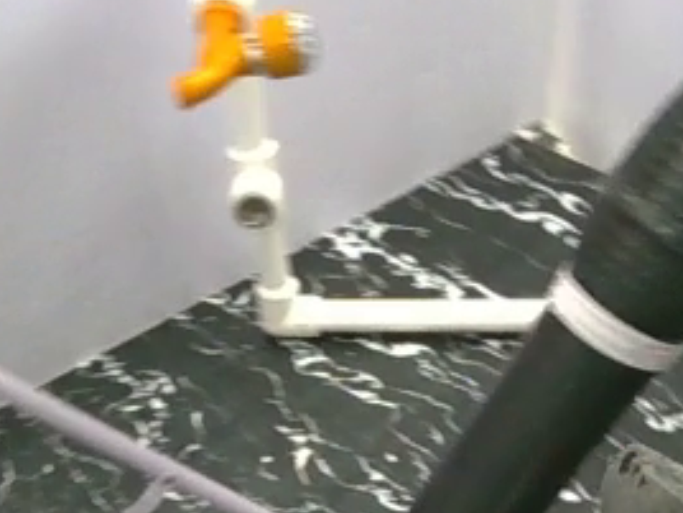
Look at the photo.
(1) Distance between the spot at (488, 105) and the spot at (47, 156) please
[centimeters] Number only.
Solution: 48.1
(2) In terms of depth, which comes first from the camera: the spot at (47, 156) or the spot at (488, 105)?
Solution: spot at (47, 156)
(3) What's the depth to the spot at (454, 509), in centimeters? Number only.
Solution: 30.7
